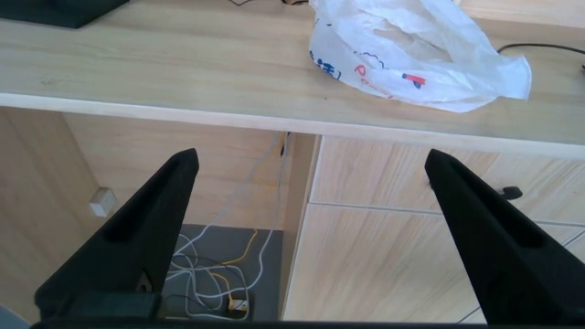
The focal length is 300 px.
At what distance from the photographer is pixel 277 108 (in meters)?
0.36

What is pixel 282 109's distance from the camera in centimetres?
35.7

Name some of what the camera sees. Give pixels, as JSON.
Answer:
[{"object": "bag", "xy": [411, 50]}]

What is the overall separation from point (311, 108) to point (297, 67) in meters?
0.11

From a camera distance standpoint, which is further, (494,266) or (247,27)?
(247,27)

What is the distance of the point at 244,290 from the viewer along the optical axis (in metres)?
1.09

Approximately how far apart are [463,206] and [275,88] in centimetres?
32.3

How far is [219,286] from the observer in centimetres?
110.0

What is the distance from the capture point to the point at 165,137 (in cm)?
94.5

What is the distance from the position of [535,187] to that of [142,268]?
0.50 metres

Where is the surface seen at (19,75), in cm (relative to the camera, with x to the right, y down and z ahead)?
(-33.7, -11.6, 36.4)

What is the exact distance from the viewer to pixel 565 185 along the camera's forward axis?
0.40 m

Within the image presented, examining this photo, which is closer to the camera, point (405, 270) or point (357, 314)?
point (405, 270)

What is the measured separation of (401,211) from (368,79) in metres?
0.21

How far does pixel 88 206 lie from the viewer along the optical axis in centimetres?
106.4

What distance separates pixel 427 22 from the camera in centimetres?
47.8

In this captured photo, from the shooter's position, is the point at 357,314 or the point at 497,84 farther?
the point at 357,314

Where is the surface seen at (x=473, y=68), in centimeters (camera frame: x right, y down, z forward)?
(20.0, -11.0, 32.6)
